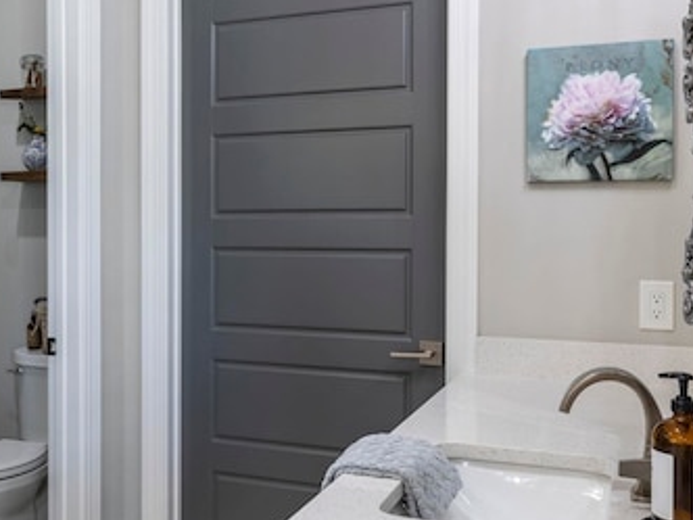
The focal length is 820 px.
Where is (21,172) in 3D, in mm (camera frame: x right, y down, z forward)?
(-1291, -349, 3161)

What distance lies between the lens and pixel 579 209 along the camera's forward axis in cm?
214

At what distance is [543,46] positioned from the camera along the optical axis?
2.15m

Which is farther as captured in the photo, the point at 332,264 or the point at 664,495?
the point at 332,264

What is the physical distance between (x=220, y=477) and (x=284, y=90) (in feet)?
3.96

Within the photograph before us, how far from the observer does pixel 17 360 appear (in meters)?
3.09

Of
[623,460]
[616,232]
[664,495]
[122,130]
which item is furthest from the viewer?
[122,130]

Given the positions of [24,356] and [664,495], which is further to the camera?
[24,356]

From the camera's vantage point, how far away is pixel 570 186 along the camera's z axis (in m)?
2.14

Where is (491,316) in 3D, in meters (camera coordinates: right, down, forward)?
(0.38, 0.15, 2.22)

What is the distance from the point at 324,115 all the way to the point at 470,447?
119 centimetres

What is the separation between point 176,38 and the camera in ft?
8.31

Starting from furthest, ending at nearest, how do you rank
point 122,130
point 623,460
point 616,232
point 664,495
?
point 122,130 > point 616,232 > point 623,460 > point 664,495

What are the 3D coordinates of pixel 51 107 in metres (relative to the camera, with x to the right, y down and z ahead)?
(-0.89, -0.46, 2.39)

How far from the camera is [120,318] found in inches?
101

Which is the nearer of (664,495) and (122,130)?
(664,495)

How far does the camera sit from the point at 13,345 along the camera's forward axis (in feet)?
10.9

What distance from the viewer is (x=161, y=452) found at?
257cm

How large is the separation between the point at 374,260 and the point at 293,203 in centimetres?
30

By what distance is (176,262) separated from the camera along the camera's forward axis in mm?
2569

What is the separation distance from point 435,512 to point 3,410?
2.56 meters

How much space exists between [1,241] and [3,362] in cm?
51

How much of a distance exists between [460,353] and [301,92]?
34.8 inches
